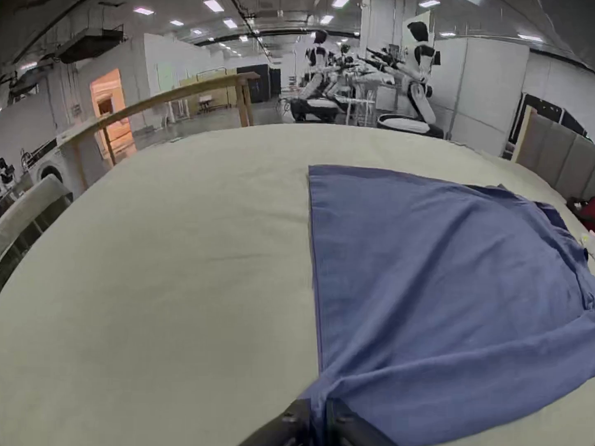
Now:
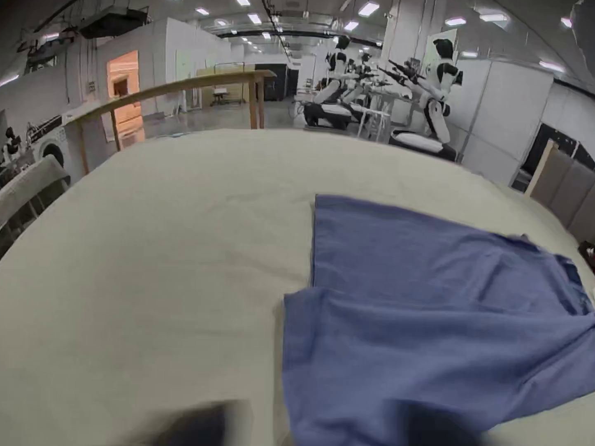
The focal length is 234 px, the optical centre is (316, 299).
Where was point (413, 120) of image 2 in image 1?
[398, 105]
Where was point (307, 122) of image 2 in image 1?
[295, 118]
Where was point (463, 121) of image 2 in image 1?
[447, 101]
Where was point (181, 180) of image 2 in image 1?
[191, 170]
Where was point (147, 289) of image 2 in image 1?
[178, 240]
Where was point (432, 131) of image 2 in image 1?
[418, 114]
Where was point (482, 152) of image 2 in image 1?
[469, 128]
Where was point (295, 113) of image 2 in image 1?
[282, 111]
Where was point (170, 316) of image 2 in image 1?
[201, 253]
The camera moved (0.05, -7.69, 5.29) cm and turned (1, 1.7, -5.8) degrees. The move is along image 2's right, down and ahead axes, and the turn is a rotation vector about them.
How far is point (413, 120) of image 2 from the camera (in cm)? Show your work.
In image 1: (398, 105)
Lens distortion: too large to triangulate
Depth ≈ 317.8 cm
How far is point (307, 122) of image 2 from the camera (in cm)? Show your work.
In image 1: (295, 118)
Lens distortion: too large to triangulate
Depth ≈ 277.8 cm
